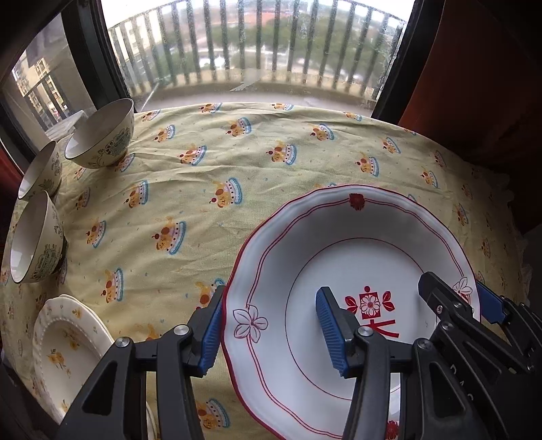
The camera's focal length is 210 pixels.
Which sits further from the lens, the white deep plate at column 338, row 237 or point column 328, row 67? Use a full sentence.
Out of point column 328, row 67 and the white deep plate at column 338, row 237, the one further from the camera is point column 328, row 67.

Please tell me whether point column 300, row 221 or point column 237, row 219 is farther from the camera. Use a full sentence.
Of the pair point column 300, row 221 and point column 237, row 219, the one farther out is point column 237, row 219.

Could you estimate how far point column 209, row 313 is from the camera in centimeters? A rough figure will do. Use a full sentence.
Point column 209, row 313 sits 9 cm from the camera.

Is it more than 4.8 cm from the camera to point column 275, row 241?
Yes.

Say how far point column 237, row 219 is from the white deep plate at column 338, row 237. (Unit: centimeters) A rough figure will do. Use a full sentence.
The real-world distance between point column 237, row 219 and the white deep plate at column 338, row 237 is approximately 11 cm.

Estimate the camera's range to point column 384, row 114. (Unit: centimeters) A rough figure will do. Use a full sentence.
As far as I can tell, point column 384, row 114 is 41 cm from the camera.

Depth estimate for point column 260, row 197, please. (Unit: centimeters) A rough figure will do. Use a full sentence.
As far as I can tell, point column 260, row 197 is 22 cm from the camera.

